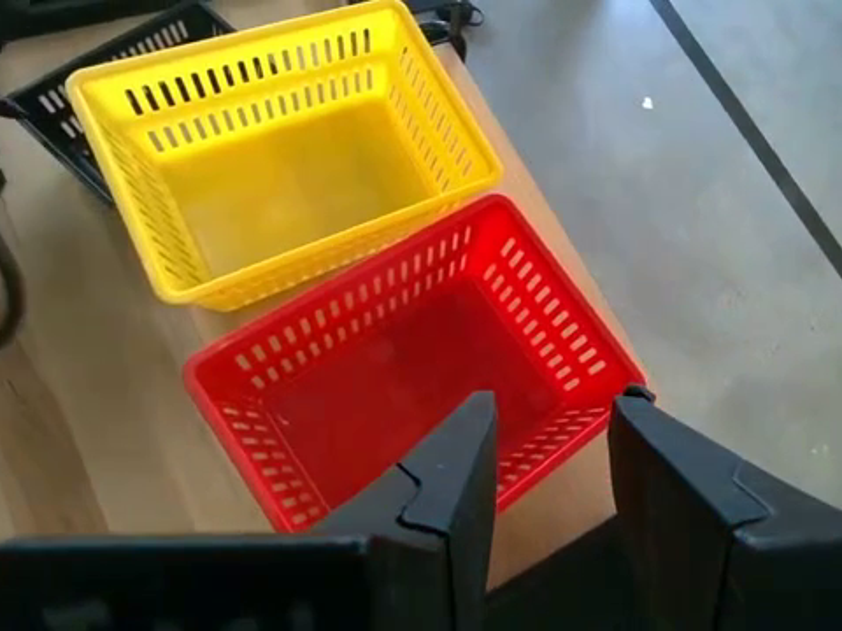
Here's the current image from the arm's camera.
Operator: Give the fingertip-relative position of the yellow basket at (288, 141), gripper frame. I need it in cm.
Robot: Move the gripper 13 cm to the left, 4 cm up and 23 cm forward.
Operator: How far forward is the red basket at (460, 316), measured from the fingertips along where the gripper points in cm?
Robot: 19 cm forward.
Operator: How far do the fingertips need to slide left or right to match up with the red basket at (460, 316) in cm?
Robot: Close to 3 cm to the left.
